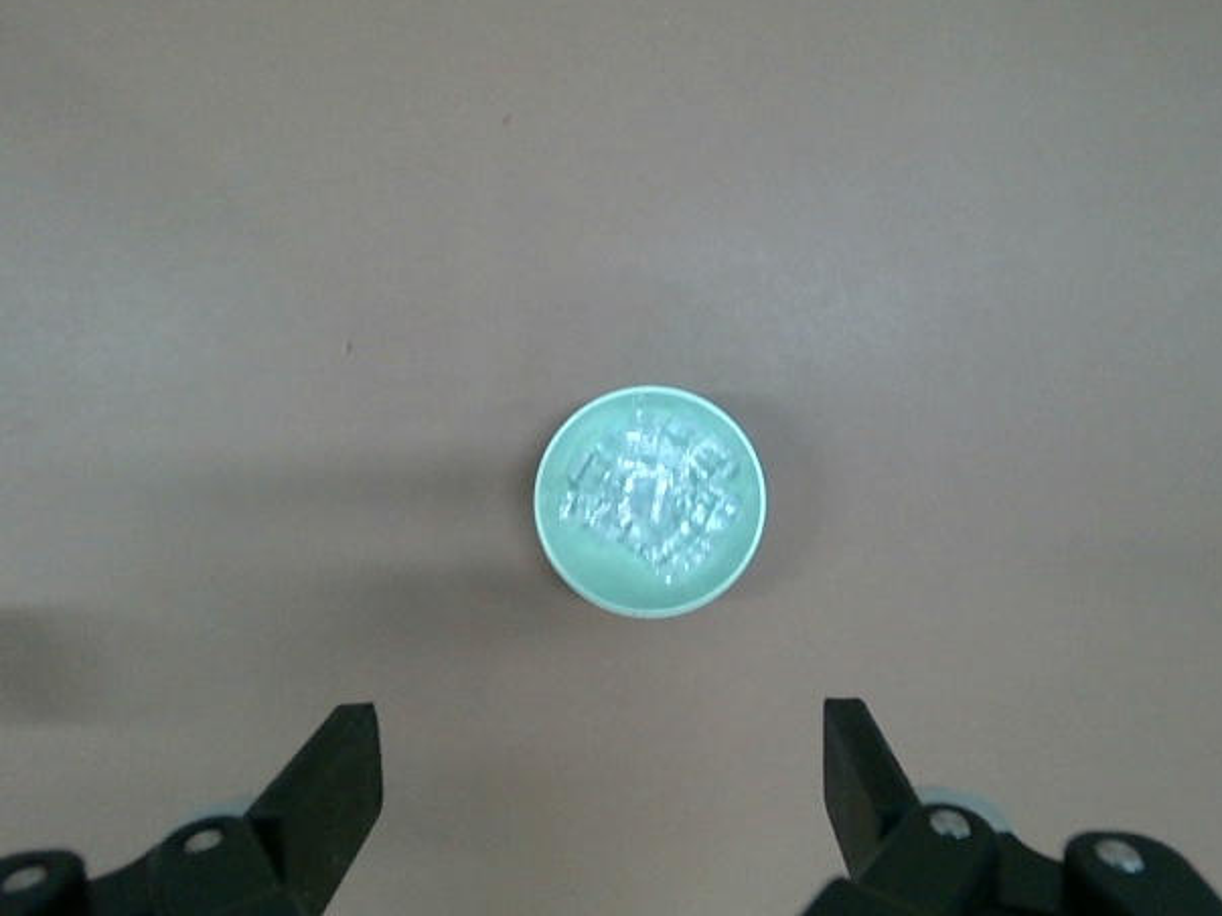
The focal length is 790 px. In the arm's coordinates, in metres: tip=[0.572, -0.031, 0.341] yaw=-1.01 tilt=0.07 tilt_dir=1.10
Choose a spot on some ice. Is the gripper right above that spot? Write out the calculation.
Ice: at (651, 489)
Spot straight below the gripper: (649, 501)
Gap right in the picture ≈ 0.001 m
Gap up in the picture ≈ 0.008 m
Picture right, in the arm's axes = (cos(yaw), sin(yaw)) = (cos(-1.01), sin(-1.01)) = (0.532, -0.847)
Picture up, in the arm's axes = (-sin(yaw), cos(yaw)) = (0.847, 0.532)
Move = gap right × picture right + gap up × picture up = 0.001 × (0.532, -0.847) + 0.008 × (0.847, 0.532) = (0.007, 0.003) m
Goal = tip + move = (0.572, -0.031) + (0.007, 0.003) = (0.579, -0.028) m
Length of the move = √(0.007² + 0.003²) = 0.008 m
Lined up (within 0.02 m)? 0.008 < 0.02, so yes
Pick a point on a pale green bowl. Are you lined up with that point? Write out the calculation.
Pale green bowl: at (604, 572)
Spot straight below the gripper: (649, 501)
Gap right in the picture ≈ -0.027 m
Gap up in the picture ≈ -0.042 m
Picture right, in the arm's axes = (cos(yaw), sin(yaw)) = (cos(-1.01), sin(-1.01)) = (0.532, -0.847)
Picture up, in the arm's axes = (-sin(yaw), cos(yaw)) = (0.847, 0.532)
Move = gap right × picture right + gap up × picture up = -0.027 × (0.532, -0.847) + (-0.042) × (0.847, 0.532) = (-0.050, 0.001) m
Goal = tip + move = (0.572, -0.031) + (-0.050, 0.001) = (0.522, -0.030) m
Length of the move = √((-0.050)² + 0.001²) = 0.050 m
Lined up (within 0.02 m)? 0.050 ≥ 0.02, so no
